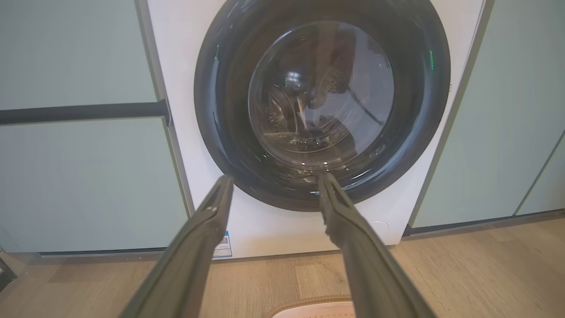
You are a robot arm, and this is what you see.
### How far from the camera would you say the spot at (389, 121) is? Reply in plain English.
From the viewpoint of this photo, the spot at (389, 121) is 45.6 cm away.

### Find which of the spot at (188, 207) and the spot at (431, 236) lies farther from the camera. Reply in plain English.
As for the spot at (188, 207) and the spot at (431, 236), the farther away is the spot at (431, 236).

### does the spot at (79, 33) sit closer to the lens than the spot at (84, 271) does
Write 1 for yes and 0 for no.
1

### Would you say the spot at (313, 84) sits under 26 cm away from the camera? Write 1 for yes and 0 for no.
0

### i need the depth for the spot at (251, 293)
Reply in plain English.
Along the camera's viewing axis, the spot at (251, 293) is 56.7 cm out.

